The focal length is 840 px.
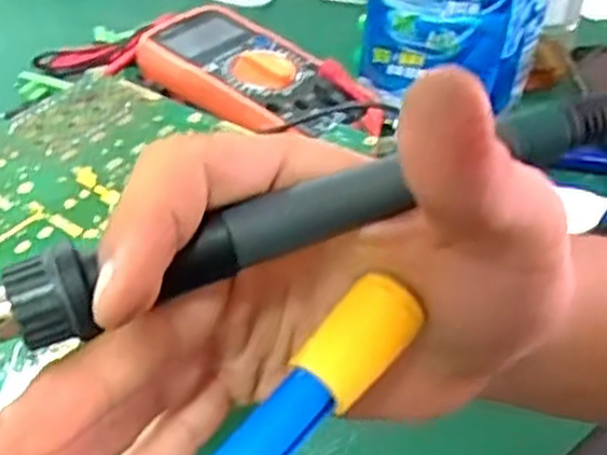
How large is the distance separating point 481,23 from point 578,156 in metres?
0.10

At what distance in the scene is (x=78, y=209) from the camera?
1.383 ft

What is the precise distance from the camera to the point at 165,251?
16.2 cm

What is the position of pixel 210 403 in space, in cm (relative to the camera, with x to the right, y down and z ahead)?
(-2.5, 4.8, 22.6)

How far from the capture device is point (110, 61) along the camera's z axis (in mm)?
649

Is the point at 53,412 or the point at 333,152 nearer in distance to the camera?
the point at 53,412

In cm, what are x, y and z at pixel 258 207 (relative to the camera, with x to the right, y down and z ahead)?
(-1.1, -0.5, 19.3)

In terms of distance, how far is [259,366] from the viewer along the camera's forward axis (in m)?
0.23

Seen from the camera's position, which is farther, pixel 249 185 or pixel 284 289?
pixel 284 289

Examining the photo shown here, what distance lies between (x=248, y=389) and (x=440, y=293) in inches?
2.50

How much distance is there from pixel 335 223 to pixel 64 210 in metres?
0.26

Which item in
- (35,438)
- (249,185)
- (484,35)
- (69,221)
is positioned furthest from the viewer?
(484,35)

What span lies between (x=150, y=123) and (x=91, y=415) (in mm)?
329

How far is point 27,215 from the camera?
0.42 metres

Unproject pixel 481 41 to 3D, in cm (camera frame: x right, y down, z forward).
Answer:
(10.5, -11.1, 53.3)

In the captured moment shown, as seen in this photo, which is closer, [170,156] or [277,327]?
[170,156]

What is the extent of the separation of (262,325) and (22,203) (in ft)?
0.81

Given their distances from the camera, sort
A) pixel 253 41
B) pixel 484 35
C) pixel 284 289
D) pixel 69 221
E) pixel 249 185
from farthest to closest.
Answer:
pixel 253 41 → pixel 484 35 → pixel 69 221 → pixel 284 289 → pixel 249 185

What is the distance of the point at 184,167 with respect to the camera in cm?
17.6

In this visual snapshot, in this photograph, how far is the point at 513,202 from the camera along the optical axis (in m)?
0.18

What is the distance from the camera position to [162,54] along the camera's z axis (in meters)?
0.58

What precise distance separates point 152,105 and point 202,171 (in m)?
0.33

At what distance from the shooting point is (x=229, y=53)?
0.59m
